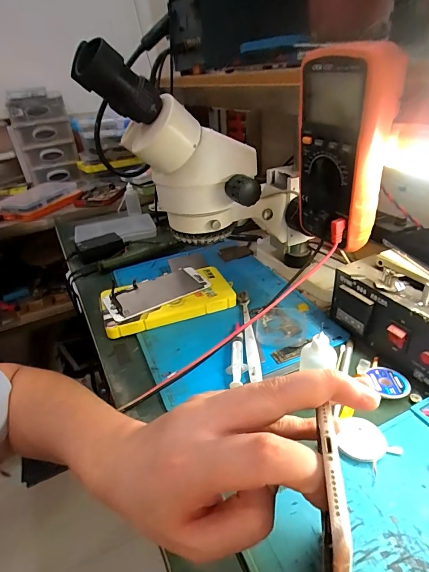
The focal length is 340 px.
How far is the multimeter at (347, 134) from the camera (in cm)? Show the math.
Endpoints: (359, 41), (323, 240)
Real size: about 19.8 cm
Size in the image = sqrt((359 - 323)^2 + (240 - 41)^2) = 202 px
Distance = focal length * real size / size in the image = 340 * 19.8 / 202 = 33.3 cm
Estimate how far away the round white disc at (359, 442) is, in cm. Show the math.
Endpoints: (336, 441), (386, 441)
Real size: about 4.6 cm
Size in the image = 386 - 336 = 50 px
Distance = focal length * real size / size in the image = 340 * 4.6 / 50 = 31.3 cm
